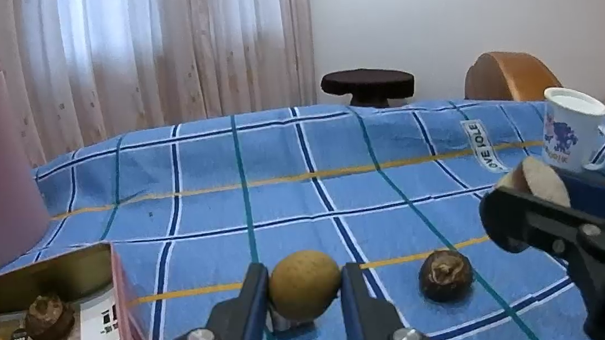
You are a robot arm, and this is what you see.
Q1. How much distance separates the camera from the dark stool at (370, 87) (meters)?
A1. 1.958

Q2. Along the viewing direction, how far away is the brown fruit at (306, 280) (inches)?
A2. 4.3

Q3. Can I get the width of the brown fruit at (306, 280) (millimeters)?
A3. 22

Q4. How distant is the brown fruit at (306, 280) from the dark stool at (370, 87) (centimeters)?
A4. 199.5

